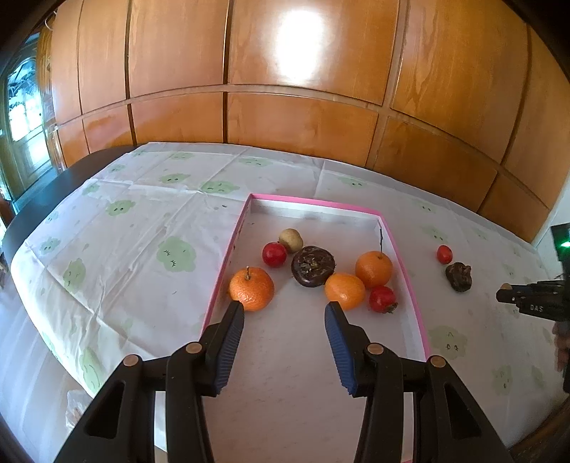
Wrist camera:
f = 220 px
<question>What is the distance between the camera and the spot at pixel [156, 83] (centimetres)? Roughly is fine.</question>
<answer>42 centimetres</answer>
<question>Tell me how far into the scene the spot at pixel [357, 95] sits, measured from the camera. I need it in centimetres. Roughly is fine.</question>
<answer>38 centimetres</answer>
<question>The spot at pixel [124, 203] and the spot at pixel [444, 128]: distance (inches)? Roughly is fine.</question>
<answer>27 inches</answer>
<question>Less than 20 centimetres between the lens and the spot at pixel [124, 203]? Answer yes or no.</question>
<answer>no</answer>
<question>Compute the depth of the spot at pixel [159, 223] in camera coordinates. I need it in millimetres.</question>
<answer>274 millimetres</answer>
